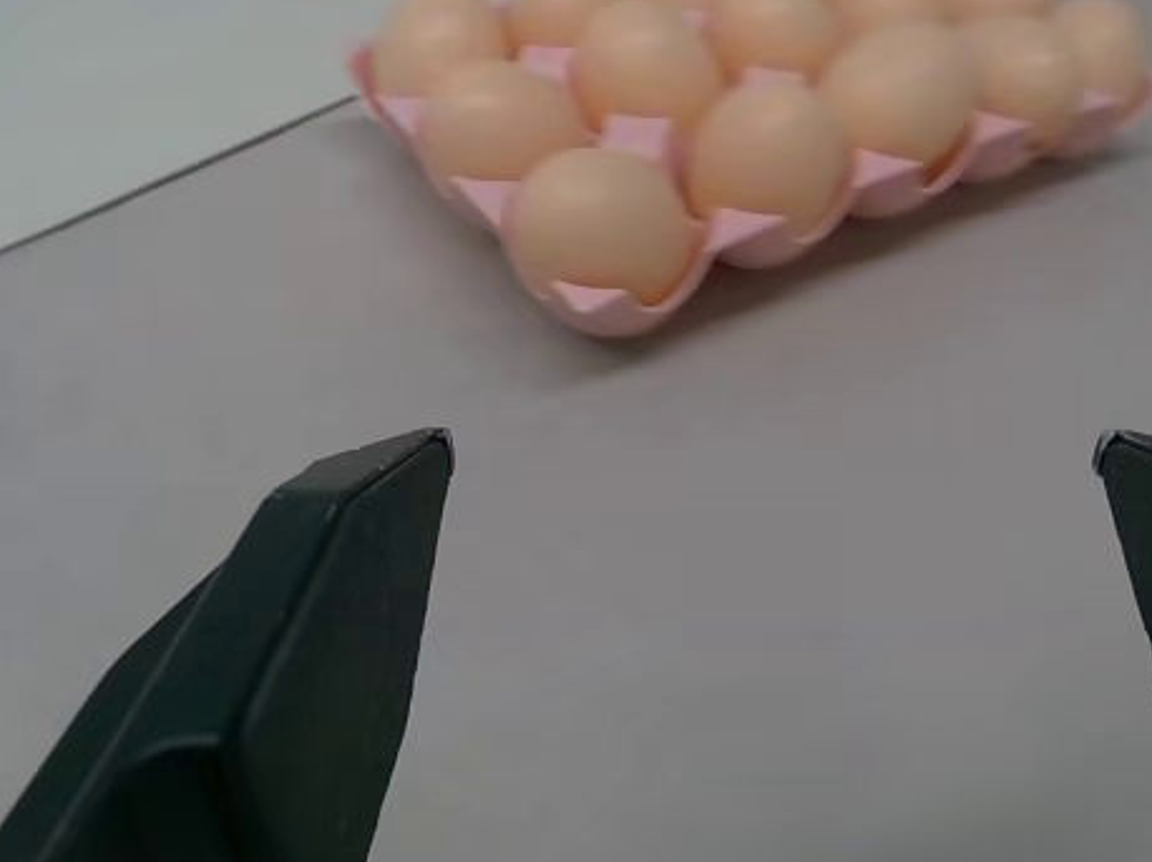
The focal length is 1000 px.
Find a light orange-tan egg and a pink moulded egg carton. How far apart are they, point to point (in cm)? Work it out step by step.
Light orange-tan egg: at (773, 21), depth ≈ 28.2 cm
Pink moulded egg carton: at (886, 184), depth ≈ 26.6 cm
Offset in the image plane ≈ 5.8 cm
Depth offset = 28.2 - 26.6 = 1.6 cm
Distance = √(offset in the image plane² + depth offset²) = √(5.8² + 1.6²) = 6.0 cm
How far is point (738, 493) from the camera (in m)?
0.216
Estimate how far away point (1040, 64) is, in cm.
27.7
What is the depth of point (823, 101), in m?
0.268
